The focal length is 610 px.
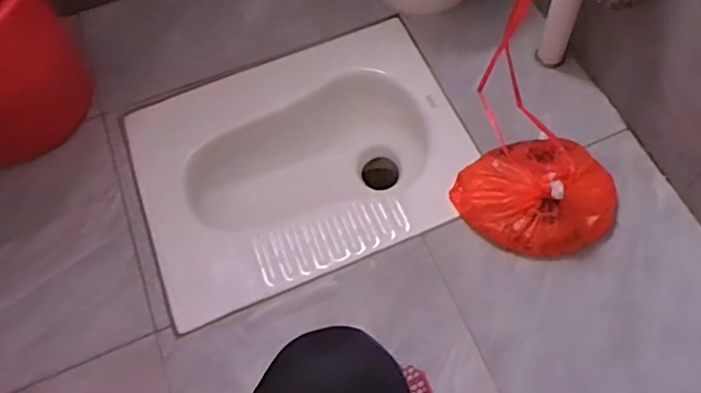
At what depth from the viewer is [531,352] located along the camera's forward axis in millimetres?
848

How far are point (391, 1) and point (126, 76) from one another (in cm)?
48.7

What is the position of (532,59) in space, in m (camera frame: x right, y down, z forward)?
(0.328, -0.245, 1.042)

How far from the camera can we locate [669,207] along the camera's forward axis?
900 millimetres

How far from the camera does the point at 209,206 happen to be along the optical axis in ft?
3.390

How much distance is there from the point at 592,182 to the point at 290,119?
1.710ft

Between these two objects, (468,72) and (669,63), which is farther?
(468,72)

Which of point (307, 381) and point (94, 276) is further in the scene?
point (94, 276)

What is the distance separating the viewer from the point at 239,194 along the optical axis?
1.059 m

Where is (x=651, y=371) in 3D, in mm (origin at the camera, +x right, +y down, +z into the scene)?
(409, 238, 805)

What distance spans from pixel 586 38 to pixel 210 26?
678mm

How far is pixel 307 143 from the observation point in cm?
109.8

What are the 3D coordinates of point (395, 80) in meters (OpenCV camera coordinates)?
(0.082, -0.207, 1.065)

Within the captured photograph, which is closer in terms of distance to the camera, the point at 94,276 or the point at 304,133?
the point at 94,276

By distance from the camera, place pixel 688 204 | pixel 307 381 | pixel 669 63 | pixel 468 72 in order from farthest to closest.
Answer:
pixel 468 72
pixel 688 204
pixel 669 63
pixel 307 381

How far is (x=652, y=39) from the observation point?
81.9cm

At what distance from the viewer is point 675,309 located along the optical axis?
32.89 inches

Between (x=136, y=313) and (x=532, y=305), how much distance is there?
565mm

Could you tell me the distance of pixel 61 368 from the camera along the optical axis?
0.911m

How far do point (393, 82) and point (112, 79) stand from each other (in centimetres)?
48.3

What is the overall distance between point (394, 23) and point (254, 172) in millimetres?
377

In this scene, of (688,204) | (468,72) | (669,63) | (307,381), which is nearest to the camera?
(307,381)

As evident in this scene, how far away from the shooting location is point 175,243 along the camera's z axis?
0.999 m
